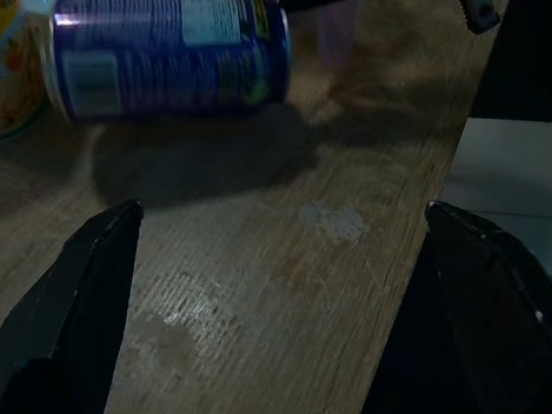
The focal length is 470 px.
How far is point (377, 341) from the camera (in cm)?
19.9
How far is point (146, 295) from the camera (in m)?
0.22
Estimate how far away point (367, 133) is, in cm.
27.5
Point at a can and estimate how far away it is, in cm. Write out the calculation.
Pixel: (161, 54)
Endpoints: (44, 61), (290, 48)
Size in the image = √((290 - 44)² + (61 - 48)²) = 246 px
Real size ≈ 11.7 cm
Depth = focal length × real size / size in the image = 470 × 11.7 / 246 = 22.4 cm
